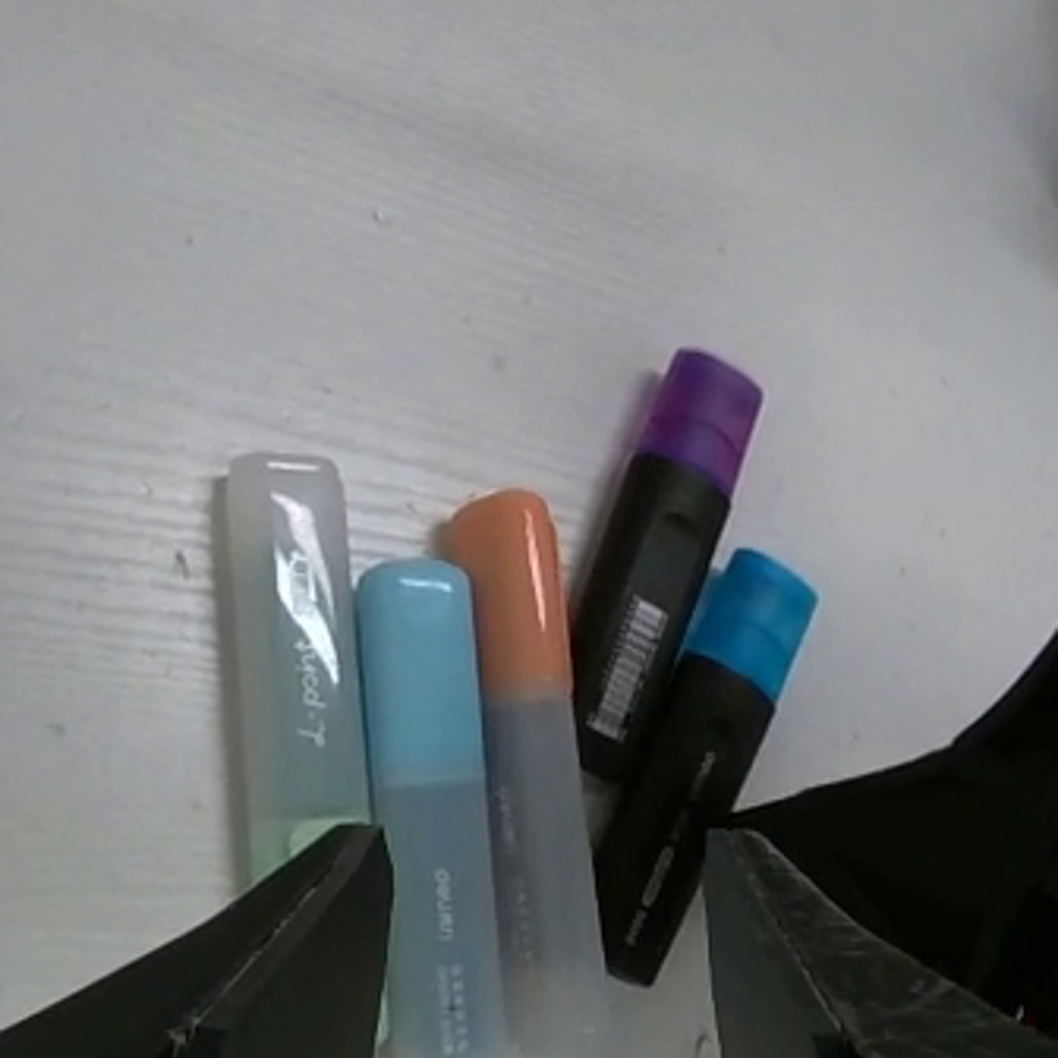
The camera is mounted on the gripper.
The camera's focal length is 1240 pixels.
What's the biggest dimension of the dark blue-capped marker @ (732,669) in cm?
10.0
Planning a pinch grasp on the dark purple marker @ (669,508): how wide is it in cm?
2.5
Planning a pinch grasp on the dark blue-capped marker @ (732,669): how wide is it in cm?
2.4
